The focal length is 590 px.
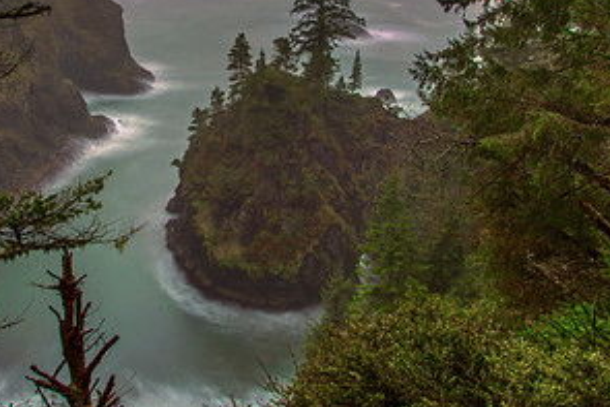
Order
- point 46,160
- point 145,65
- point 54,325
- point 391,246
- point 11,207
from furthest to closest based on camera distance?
point 145,65 → point 46,160 → point 54,325 → point 391,246 → point 11,207

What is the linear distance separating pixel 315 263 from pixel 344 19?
13792 mm

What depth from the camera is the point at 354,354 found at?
8.09 m

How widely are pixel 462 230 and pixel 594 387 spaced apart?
694 inches

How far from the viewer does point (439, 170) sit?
1268cm

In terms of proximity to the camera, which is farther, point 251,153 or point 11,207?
point 251,153

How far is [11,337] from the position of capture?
94.7 ft

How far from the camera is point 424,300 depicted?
33.2ft

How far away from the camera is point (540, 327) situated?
9.00 m

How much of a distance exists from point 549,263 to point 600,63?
3.68 meters

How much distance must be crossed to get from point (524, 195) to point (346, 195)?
23.8 metres

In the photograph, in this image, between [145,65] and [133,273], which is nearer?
[133,273]

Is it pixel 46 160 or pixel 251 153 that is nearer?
pixel 251 153

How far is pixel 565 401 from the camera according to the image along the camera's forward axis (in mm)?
6180

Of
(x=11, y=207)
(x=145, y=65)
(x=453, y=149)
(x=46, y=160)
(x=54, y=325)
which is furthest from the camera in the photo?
(x=145, y=65)

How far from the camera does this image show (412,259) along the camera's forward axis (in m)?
22.2

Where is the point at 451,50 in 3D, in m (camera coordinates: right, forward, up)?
(3.53, 14.85, 3.83)

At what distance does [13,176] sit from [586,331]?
4298 cm

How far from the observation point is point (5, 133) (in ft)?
141

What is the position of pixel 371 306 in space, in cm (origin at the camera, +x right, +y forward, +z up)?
(205, 2098, -336)

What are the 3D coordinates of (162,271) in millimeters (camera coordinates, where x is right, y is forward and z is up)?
(-8891, 36023, -4098)

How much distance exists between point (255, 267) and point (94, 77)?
3880 cm

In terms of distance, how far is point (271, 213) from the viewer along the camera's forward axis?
34828mm
